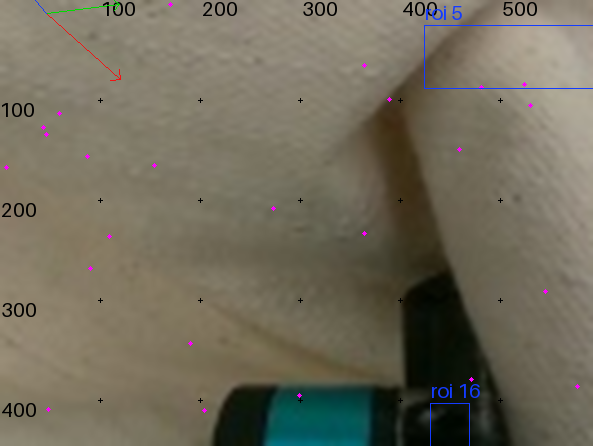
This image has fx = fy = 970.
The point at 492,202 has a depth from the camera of 87 mm.
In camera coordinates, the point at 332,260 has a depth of 108 mm.
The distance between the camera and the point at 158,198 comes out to 104 mm.
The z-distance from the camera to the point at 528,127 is 88 mm.
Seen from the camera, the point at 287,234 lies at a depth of 105 mm.
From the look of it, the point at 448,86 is 93 mm from the camera.
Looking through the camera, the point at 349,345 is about 116 mm away.
